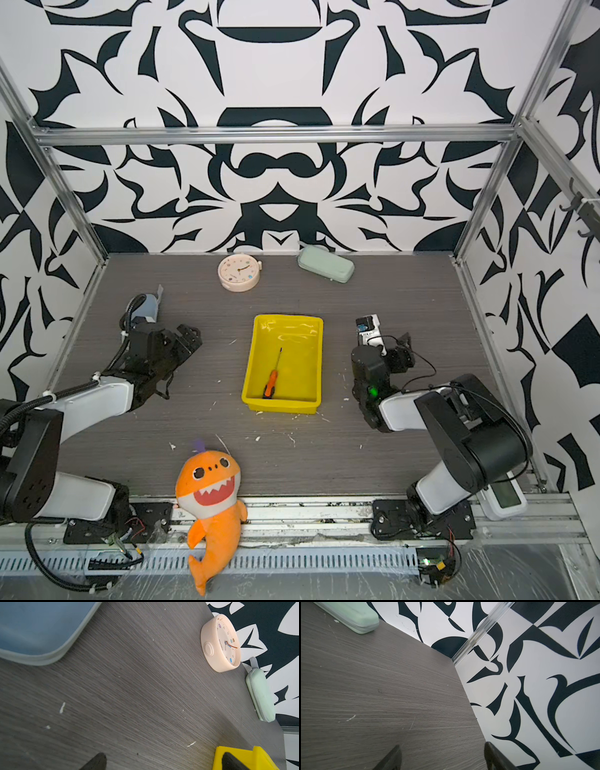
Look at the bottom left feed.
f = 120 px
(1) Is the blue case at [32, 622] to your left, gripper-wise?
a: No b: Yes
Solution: b
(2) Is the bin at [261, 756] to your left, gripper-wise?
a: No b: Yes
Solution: a
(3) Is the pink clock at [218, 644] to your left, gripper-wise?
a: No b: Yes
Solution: a
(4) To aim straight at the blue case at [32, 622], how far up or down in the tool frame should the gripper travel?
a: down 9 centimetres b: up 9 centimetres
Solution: b
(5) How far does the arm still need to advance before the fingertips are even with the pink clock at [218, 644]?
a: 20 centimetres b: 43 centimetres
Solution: a
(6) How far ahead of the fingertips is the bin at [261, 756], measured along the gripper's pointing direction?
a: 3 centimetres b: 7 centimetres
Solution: b
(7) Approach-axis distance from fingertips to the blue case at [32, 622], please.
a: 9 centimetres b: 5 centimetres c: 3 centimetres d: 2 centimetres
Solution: c
